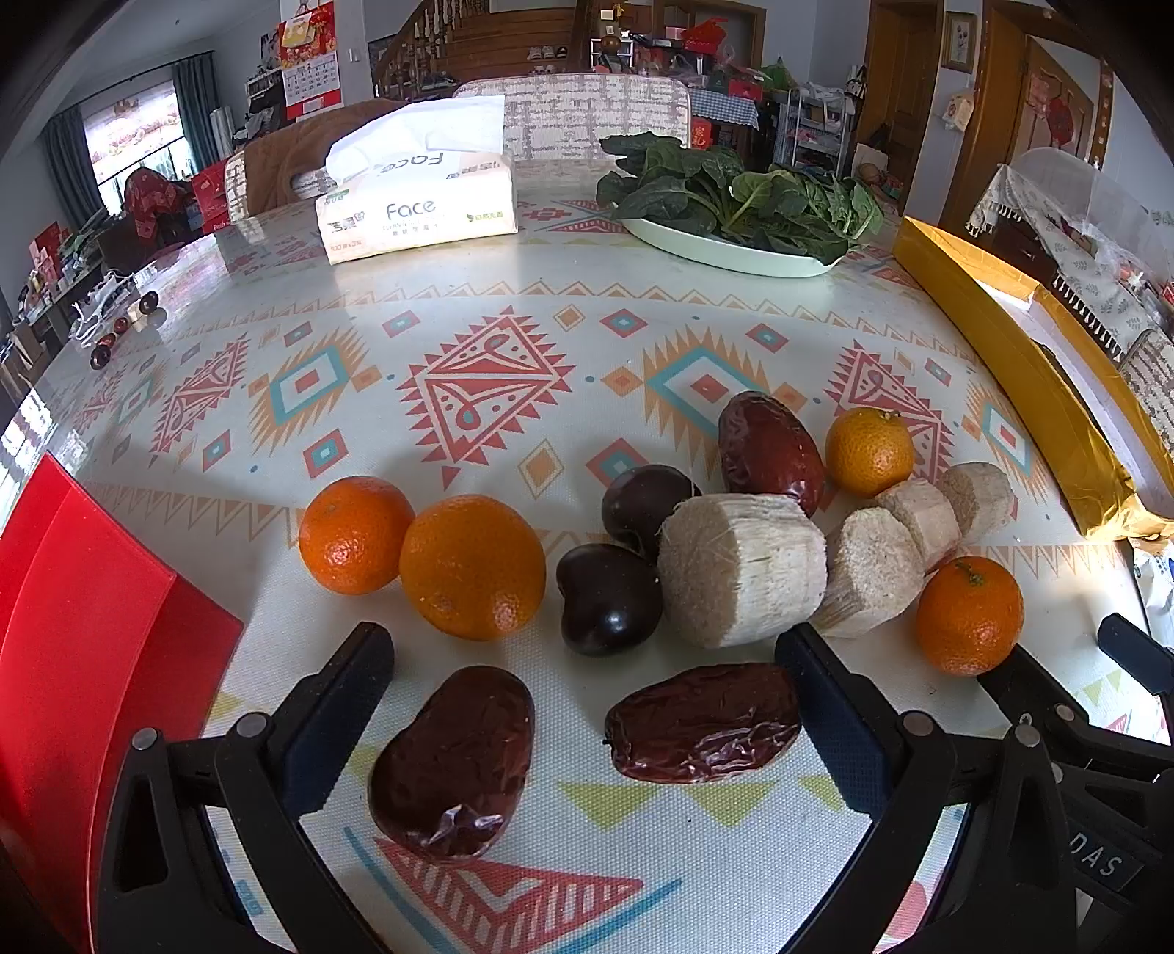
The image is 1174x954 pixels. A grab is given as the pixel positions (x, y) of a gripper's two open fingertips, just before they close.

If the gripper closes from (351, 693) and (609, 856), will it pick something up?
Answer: Yes

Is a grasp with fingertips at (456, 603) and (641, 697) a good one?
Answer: No

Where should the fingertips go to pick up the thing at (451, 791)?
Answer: [[387, 707], [575, 821]]

